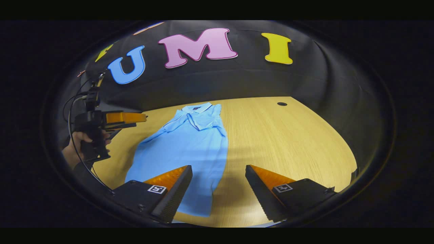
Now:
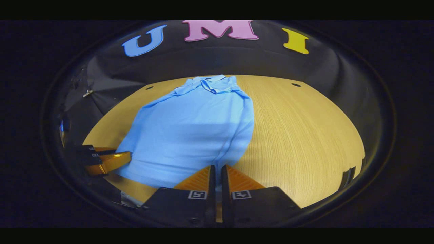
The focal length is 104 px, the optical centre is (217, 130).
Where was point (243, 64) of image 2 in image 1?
[228, 88]
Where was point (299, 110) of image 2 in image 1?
[279, 138]
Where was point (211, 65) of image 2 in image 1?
[196, 93]
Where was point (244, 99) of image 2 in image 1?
[222, 137]
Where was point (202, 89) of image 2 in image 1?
[189, 124]
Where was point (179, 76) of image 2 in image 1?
[171, 104]
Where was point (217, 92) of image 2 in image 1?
[200, 129]
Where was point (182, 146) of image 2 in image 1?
hidden
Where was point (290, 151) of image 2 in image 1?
hidden
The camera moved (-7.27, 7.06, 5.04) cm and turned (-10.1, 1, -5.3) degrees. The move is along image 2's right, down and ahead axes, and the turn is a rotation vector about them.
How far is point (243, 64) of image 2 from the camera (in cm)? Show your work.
In image 1: (228, 88)
Lens distortion: too large to triangulate
Depth by eye ≈ 47.0 cm
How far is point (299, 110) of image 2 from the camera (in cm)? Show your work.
In image 1: (279, 138)
Lens distortion: too large to triangulate
Depth by eye ≈ 24.3 cm
